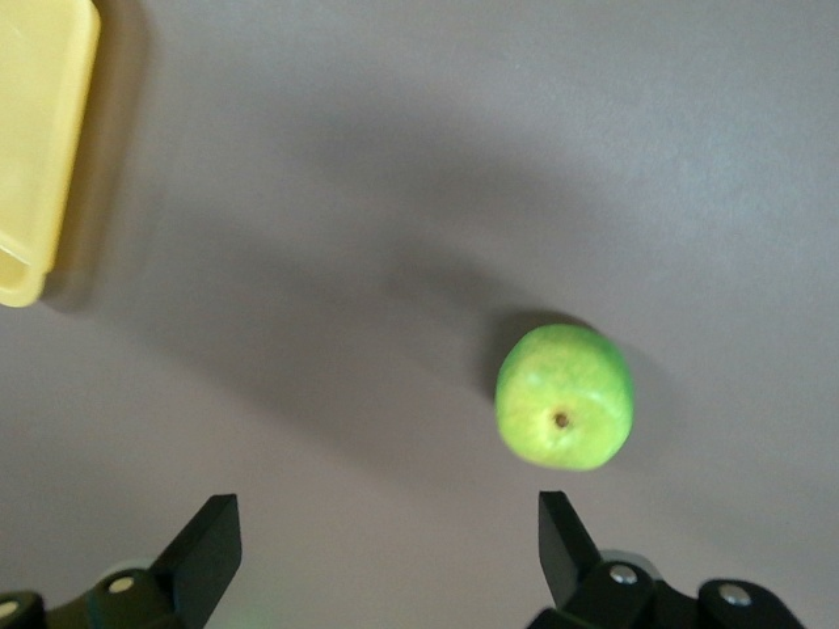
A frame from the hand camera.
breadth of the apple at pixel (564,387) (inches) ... 3
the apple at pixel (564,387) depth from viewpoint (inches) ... 10
